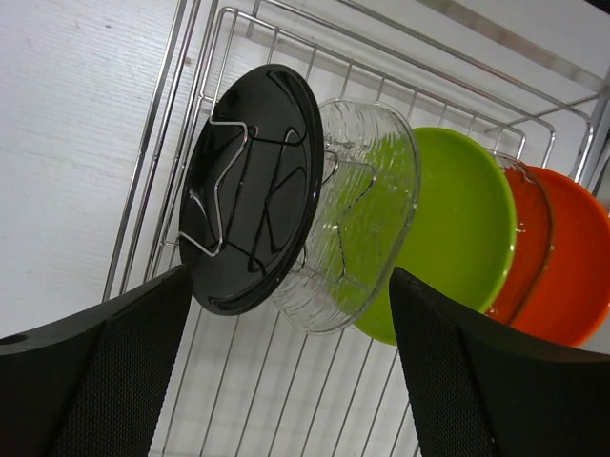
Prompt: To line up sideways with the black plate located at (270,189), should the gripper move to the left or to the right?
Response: left

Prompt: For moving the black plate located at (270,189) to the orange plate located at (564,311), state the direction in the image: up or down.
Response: down

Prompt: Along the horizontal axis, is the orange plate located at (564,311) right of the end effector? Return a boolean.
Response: true

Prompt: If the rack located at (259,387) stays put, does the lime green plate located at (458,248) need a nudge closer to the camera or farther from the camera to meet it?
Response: farther

